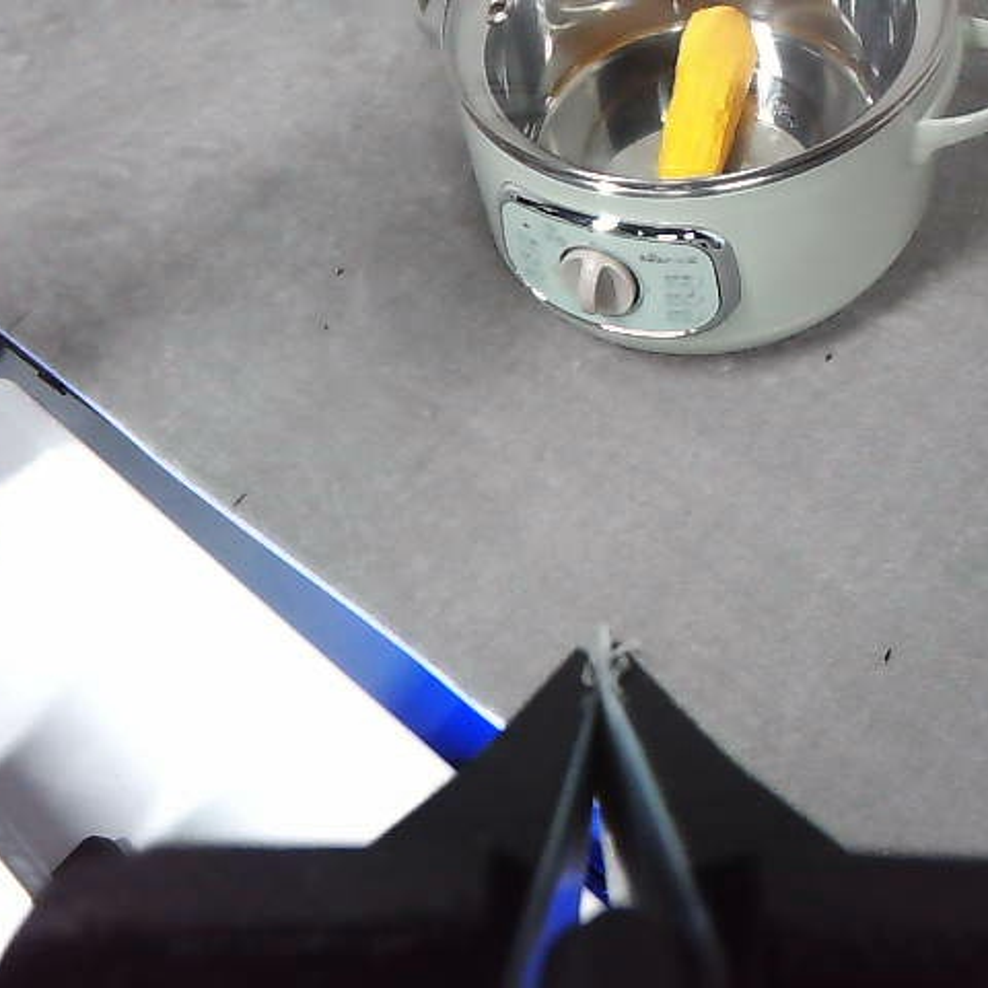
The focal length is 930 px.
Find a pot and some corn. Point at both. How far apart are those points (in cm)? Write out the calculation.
Pot: pixel (737, 258), depth ≈ 41.5 cm
Corn: pixel (719, 52), depth ≈ 48.7 cm
Gap in the image plane ≈ 12.5 cm
Depth gap = 48.7 - 41.5 = 7.2 cm
Straight-line distance = √(gap in the image plane² + depth gap²) = √(12.5² + 7.2²) = 14.4 cm
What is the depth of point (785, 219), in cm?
40.2
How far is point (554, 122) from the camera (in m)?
0.523
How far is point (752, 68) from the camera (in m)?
0.504
